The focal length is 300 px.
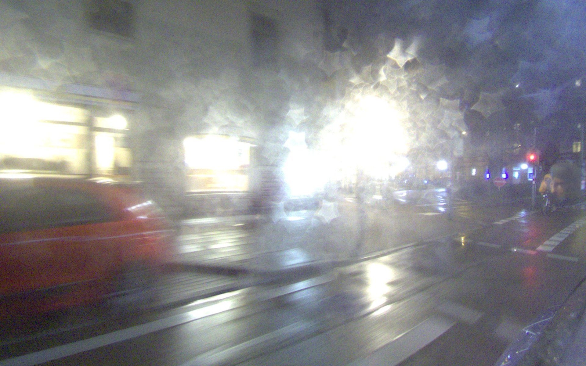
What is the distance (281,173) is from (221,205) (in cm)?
266

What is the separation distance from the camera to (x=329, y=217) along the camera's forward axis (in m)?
9.83

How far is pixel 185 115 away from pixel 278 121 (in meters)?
3.52

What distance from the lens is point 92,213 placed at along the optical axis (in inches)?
132

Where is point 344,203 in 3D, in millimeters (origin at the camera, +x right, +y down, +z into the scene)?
(2674, 1113, 14644)

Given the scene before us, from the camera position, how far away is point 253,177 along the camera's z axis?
11.2 m

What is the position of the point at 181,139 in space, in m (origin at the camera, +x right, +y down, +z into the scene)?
(-3.46, -1.24, 9.74)

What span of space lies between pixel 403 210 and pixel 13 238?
40.7 ft

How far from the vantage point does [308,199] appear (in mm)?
12481

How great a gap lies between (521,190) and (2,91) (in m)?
26.7

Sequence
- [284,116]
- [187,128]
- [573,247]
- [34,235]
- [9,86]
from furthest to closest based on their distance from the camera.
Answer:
1. [284,116]
2. [187,128]
3. [9,86]
4. [573,247]
5. [34,235]

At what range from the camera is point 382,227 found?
8.59m

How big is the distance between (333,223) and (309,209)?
9.13 feet

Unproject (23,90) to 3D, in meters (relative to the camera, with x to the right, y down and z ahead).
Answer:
(-6.61, -2.13, 7.55)

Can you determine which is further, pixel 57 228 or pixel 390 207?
pixel 390 207

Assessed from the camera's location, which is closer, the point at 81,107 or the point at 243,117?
the point at 81,107

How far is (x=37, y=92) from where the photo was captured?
7.69 metres

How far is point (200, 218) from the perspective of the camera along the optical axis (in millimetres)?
8822

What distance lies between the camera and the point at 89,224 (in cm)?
325

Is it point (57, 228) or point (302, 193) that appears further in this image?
point (302, 193)

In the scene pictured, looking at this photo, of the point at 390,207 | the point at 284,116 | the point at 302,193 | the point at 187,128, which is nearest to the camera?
the point at 187,128

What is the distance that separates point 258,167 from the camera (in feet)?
36.9

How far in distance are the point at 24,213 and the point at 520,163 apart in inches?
2565
